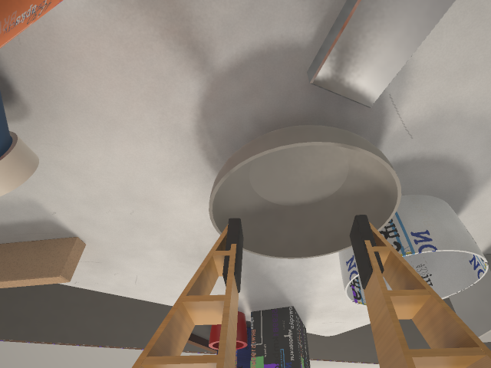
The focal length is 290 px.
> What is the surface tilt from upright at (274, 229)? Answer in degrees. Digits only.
38
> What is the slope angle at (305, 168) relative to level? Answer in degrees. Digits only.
0
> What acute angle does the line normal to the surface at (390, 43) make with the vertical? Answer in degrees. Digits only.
0
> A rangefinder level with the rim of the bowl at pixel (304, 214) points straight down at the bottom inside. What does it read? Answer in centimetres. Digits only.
2.8
